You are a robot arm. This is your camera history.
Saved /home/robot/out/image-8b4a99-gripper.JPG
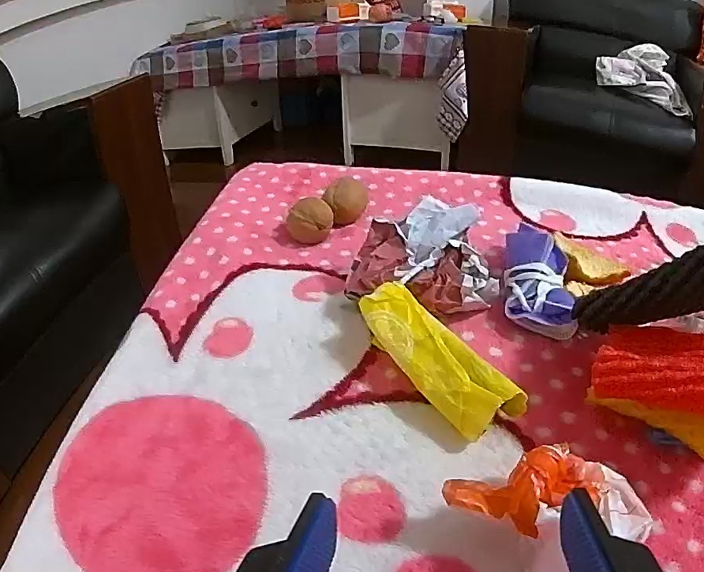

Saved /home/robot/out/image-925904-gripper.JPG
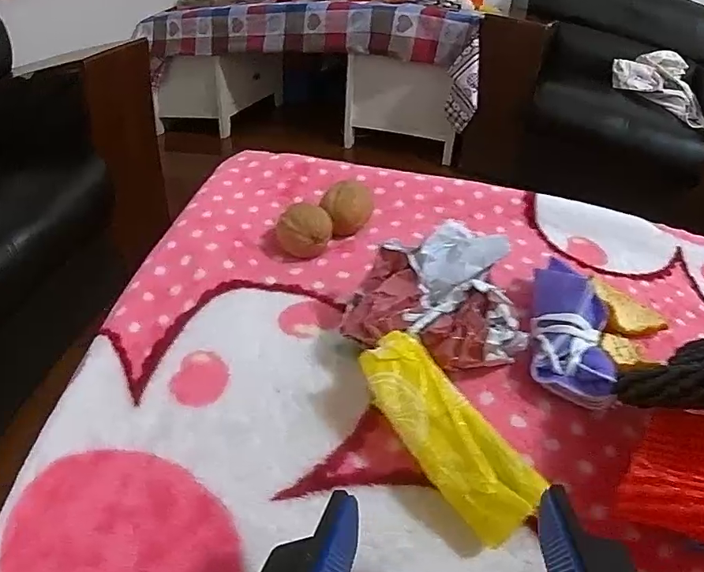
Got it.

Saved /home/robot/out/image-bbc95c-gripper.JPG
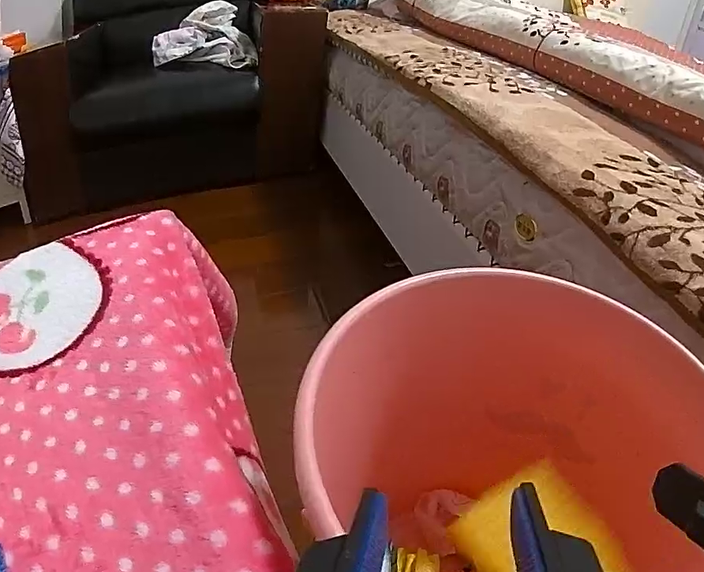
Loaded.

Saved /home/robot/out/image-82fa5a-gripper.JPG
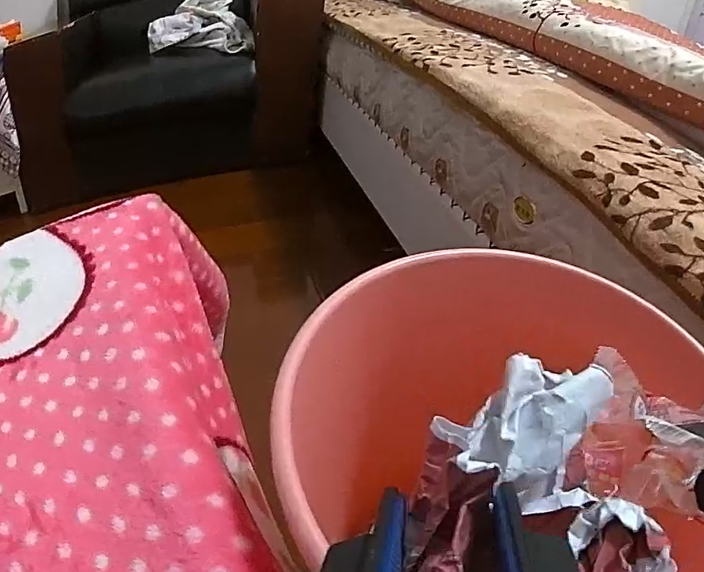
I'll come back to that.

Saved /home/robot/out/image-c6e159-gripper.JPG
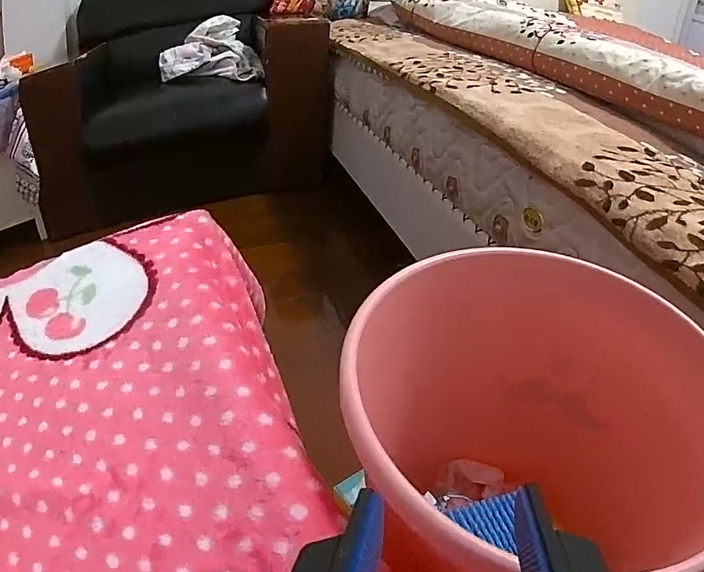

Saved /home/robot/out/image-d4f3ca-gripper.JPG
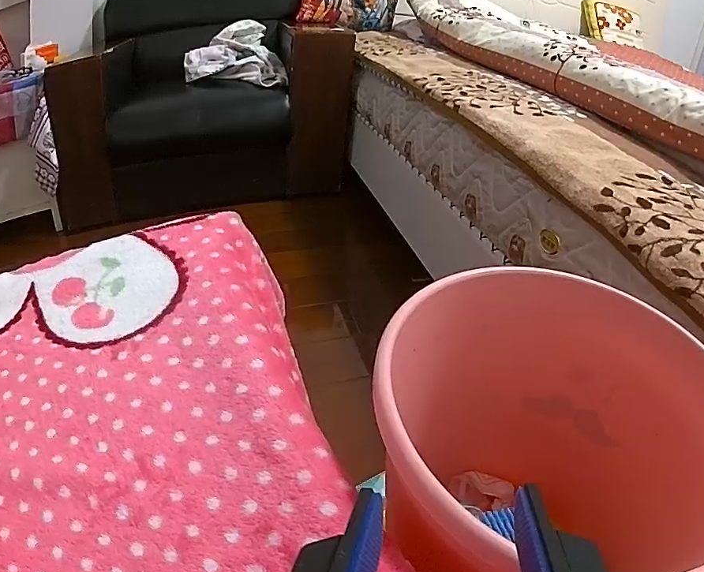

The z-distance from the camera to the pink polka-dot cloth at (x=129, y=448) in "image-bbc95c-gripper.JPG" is 20 cm.
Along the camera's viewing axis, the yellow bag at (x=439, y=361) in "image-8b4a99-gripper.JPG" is 21 cm out.
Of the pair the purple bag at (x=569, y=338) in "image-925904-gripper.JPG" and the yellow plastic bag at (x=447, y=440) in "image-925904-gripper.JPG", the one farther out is the purple bag.
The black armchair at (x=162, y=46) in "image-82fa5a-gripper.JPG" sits 127 cm from the camera.
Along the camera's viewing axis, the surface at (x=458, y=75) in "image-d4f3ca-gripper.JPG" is 105 cm out.
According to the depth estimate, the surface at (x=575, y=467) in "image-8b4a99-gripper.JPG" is 15 cm from the camera.
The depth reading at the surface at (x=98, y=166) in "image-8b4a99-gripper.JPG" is 92 cm.
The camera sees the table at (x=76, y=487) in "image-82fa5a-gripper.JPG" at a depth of 18 cm.
